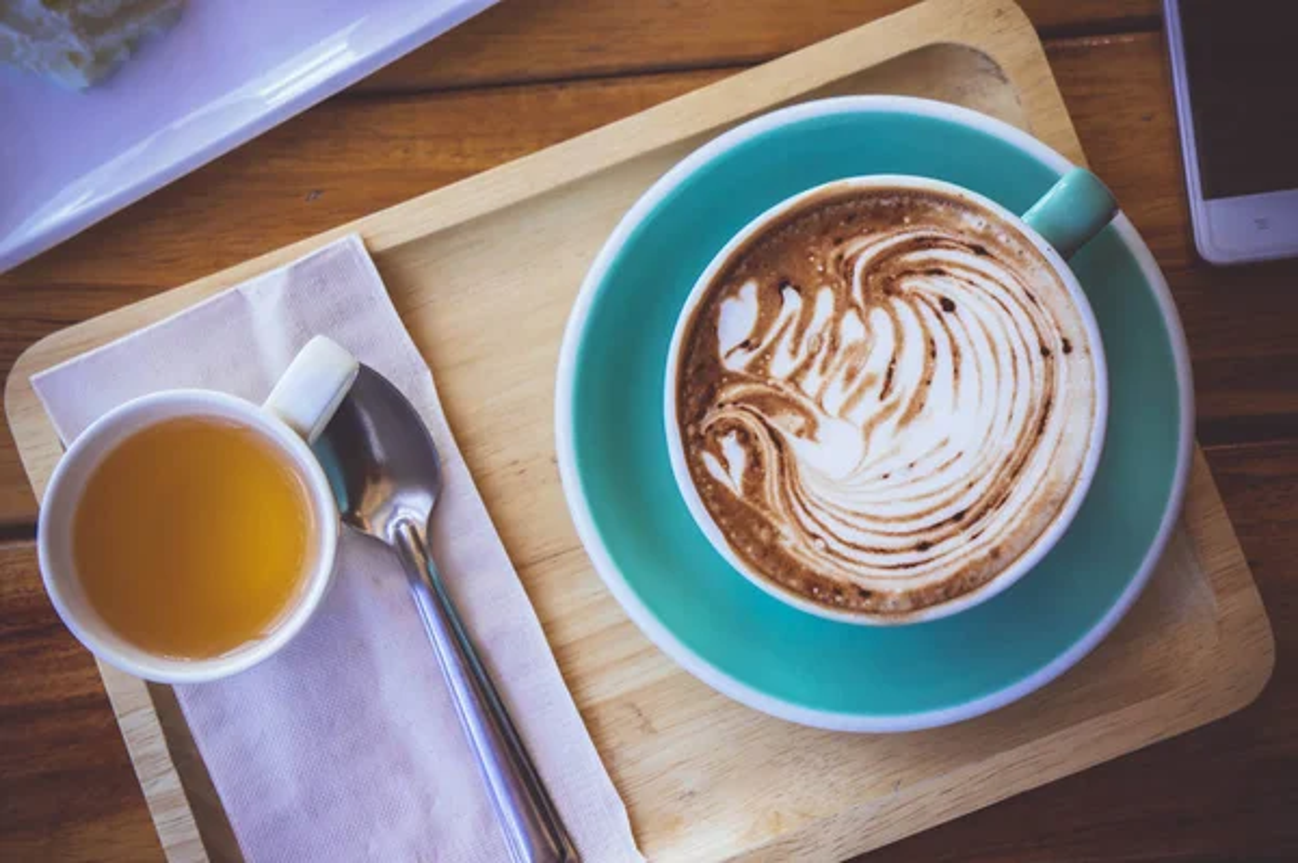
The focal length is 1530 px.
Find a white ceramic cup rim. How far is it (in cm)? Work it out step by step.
Position in the image: (1011, 567)
Opposite edges: (673, 334), (1093, 476)
Span in pixels = √((1093 - 673)² + (476 - 334)²) = 443 px
Real span ≈ 9.7 cm
Distance from the camera = focal length × real span / span in pixels = 1530 × 9.7 / 443 = 33.5 cm
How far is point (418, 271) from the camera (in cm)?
39.4
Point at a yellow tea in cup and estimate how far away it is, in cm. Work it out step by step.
Position in the image: (193, 537)
Opposite edges: (109, 626), (275, 448)
Span in pixels = √((275 - 109)² + (626 - 448)²) = 243 px
Real span ≈ 5.9 cm
Distance from the camera = focal length × real span / span in pixels = 1530 × 5.9 / 243 = 37.1 cm
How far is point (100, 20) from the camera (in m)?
0.40
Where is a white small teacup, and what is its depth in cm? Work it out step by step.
Position in the image: (273, 429)
Opposite edges: (74, 632), (351, 355)
Span in pixels = √((351 - 74)² + (632 - 355)²) = 392 px
Real span ≈ 9.1 cm
Distance from the camera = focal length × real span / span in pixels = 1530 × 9.1 / 392 = 35.5 cm
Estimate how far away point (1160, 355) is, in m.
0.36
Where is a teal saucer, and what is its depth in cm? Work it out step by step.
Position in the image: (704, 578)
Opposite edges: (613, 236), (1102, 634)
Span in pixels = √((1102 - 613)² + (634 - 236)²) = 630 px
Real span ≈ 15.0 cm
Distance from the camera = focal length × real span / span in pixels = 1530 × 15.0 / 630 = 36.4 cm
